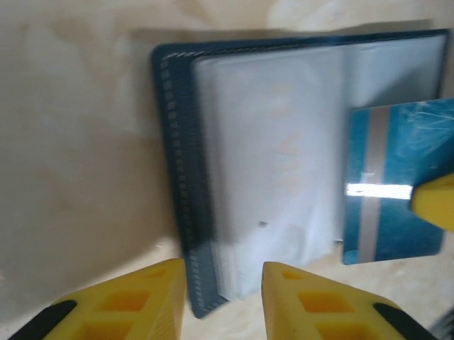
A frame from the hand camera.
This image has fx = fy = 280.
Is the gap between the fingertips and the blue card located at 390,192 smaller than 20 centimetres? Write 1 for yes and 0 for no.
1

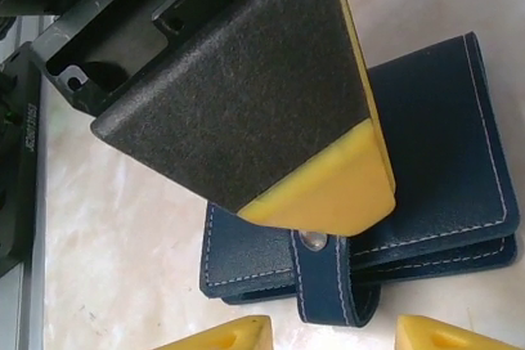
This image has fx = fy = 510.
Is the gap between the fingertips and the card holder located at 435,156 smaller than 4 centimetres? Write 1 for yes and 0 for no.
0

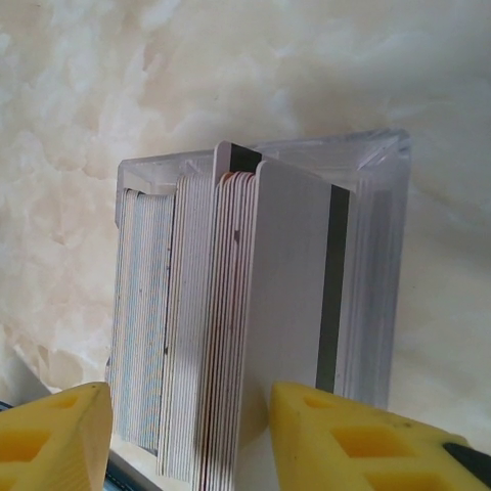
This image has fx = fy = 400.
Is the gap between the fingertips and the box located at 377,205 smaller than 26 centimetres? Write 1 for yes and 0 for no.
1

